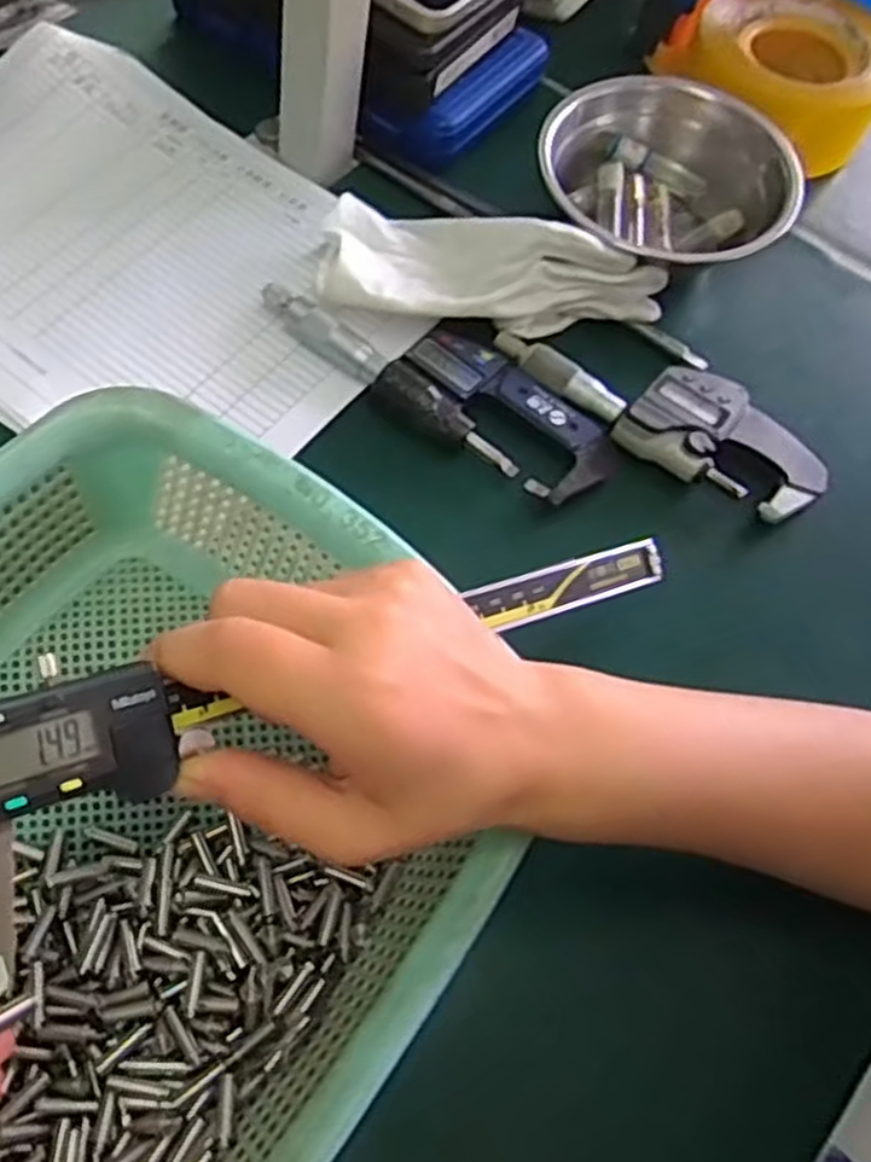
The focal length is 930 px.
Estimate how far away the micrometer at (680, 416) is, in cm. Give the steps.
Edges: (505, 331), (825, 490)
True size: about 17.0 cm
Apparent size = sqrt((825 - 505)^2 + (490 - 331)^2) = 357 px
Distance = focal length * true size / apparent size = 930 * 17.0 / 357 = 44.3 cm
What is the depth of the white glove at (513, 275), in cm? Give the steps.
Edges: (319, 250), (660, 308)
True size: about 17.0 cm
Apparent size = sqrt((660 - 319)^2 + (308 - 250)^2) = 346 px
Distance = focal length * true size / apparent size = 930 * 17.0 / 346 = 45.7 cm
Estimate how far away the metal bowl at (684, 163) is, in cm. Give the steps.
Edges: (539, 171), (803, 171)
True size: about 13.9 cm
Apparent size = 803 - 539 = 264 px
Distance = focal length * true size / apparent size = 930 * 13.9 / 264 = 49.0 cm
